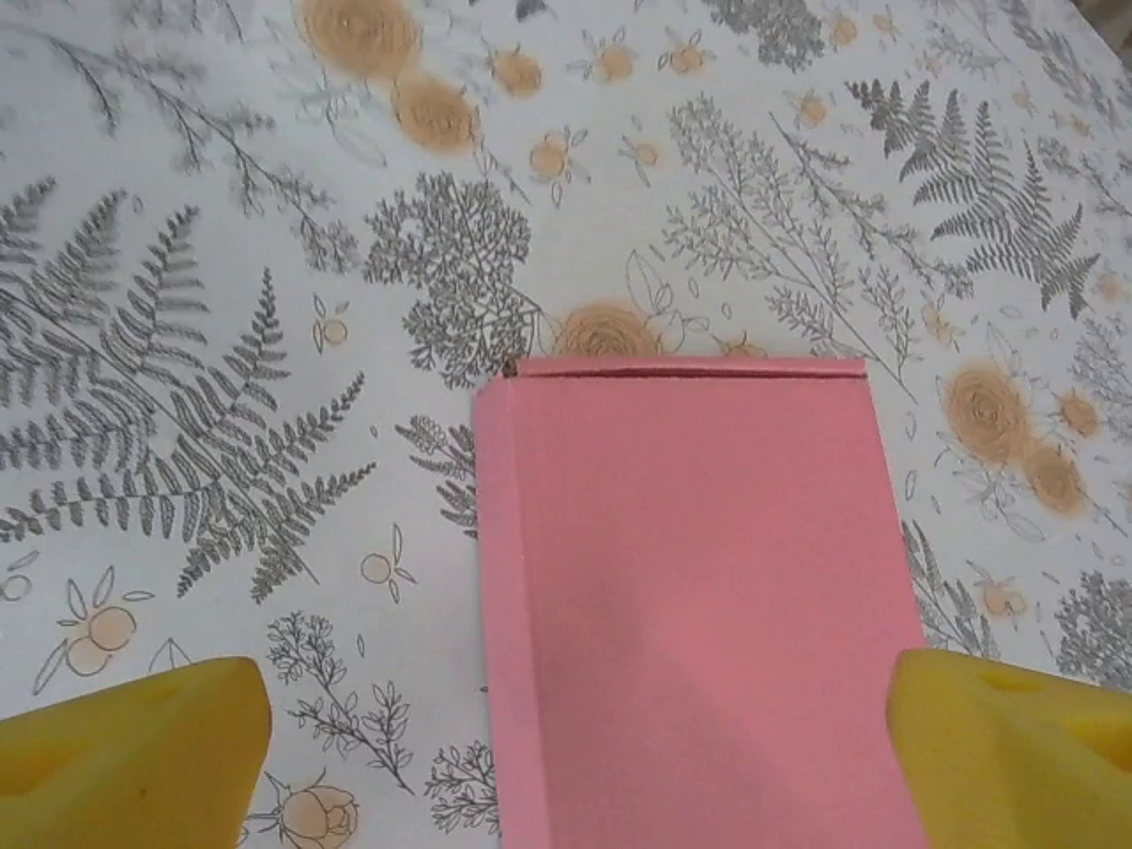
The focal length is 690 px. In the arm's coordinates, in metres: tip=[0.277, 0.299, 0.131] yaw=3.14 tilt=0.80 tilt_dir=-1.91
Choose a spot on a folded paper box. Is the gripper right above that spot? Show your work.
Folded paper box: pixel (690, 586)
Spot straight below the gripper: (446, 664)
Offset right in the picture ≈ 0.064 m
Offset up in the picture ≈ 0.021 m
Picture right, in the arm's axes = (cos(yaw), sin(yaw)) = (cos(3.14), sin(3.14)) = (-1.000, 0.002)
Picture up, in the arm's axes = (-sin(yaw), cos(yaw)) = (-0.002, -1.000)
Move = offset right × picture right + offset up × picture up = 0.064 × (-1.000, 0.002) + 0.021 × (-0.002, -1.000) = (-0.064, -0.021) m
Goal = tip + move = (0.277, 0.299) + (-0.064, -0.021) = (0.213, 0.278) m
Length of the move = √((-0.064)² + (-0.021)²) = 0.067 m
Lined up (within 0.02 m)? 0.067 ≥ 0.02, so no
